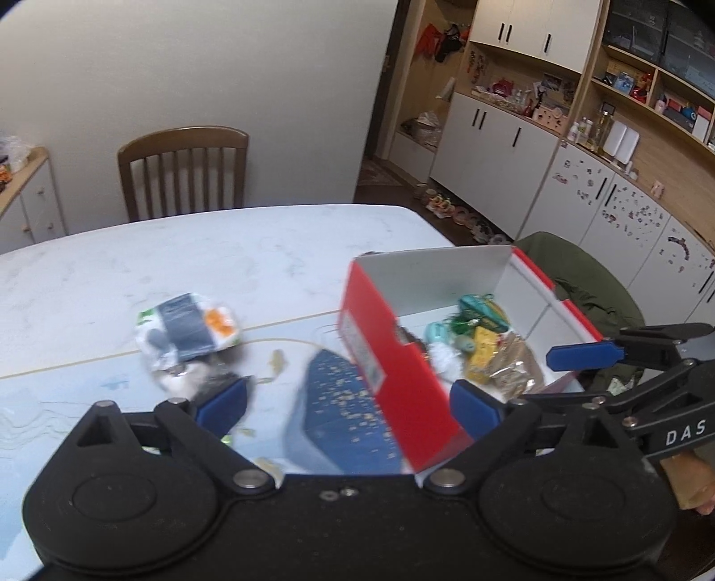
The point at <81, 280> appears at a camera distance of 15.1 in.
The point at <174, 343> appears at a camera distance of 11.9 in.
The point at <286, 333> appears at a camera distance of 15.7 in.
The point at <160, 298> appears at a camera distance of 15.6 in.
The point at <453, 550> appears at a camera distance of 1.6 in.
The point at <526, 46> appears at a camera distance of 57.1 in.
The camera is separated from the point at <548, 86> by 67.1 in.
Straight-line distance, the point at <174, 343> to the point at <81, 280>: 10.0 in.
